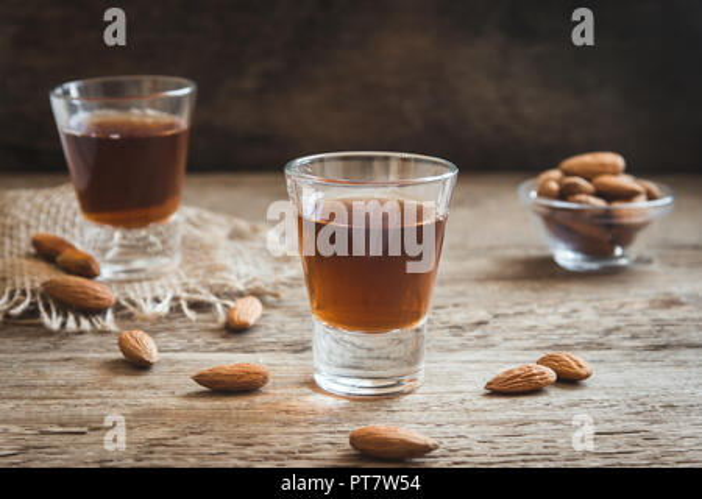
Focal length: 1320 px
Would you say the glass bowl of almonds located at column 593, row 209 is wider than 100mm?
Answer: No
Figure out the length of the clear shot glass located at column 370, row 264.
Answer: 69mm
Need to know how long the whole almond located at column 390, row 442 is before moving on.
Answer: 23mm
If I drew a straight line from the glass bowl of almonds located at column 593, row 209 to the glass rim located at column 370, row 183, how long would it be?
Answer: 161mm
how long the glass rim located at column 370, row 183 is?
Answer: 50mm
